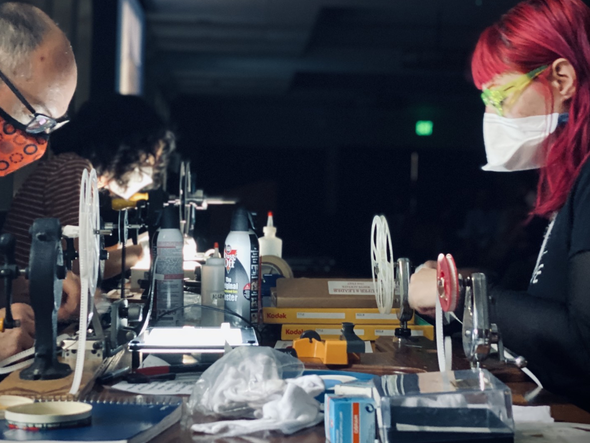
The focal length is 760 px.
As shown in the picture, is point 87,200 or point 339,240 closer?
point 87,200

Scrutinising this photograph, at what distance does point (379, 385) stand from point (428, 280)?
54 cm

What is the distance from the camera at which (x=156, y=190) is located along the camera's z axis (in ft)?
8.56

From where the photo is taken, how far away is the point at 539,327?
129cm

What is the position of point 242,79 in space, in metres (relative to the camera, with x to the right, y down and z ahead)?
(-0.81, -2.21, 11.72)

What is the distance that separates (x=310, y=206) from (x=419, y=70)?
10.5 ft

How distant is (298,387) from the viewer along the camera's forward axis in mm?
1096

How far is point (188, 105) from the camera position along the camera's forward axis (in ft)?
44.6

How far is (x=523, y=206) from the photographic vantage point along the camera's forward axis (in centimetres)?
851

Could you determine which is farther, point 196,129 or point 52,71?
point 196,129

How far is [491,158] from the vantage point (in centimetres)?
172

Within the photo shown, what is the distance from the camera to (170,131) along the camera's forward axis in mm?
3345

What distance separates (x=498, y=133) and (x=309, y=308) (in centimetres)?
57

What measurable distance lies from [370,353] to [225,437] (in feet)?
2.04

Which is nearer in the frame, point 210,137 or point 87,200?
point 87,200

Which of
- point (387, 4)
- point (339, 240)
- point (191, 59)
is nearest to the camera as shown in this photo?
point (387, 4)

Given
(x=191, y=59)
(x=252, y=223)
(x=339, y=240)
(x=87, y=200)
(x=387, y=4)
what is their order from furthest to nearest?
(x=339, y=240), (x=191, y=59), (x=387, y=4), (x=252, y=223), (x=87, y=200)

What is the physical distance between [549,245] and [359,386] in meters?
0.48

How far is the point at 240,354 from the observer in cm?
118

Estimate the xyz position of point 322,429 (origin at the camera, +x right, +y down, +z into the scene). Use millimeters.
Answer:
(38, 290, 1081)

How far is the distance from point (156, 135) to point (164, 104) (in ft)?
33.0

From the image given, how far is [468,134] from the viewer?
44.7ft

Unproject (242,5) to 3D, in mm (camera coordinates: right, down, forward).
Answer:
(-525, -2147, 7468)
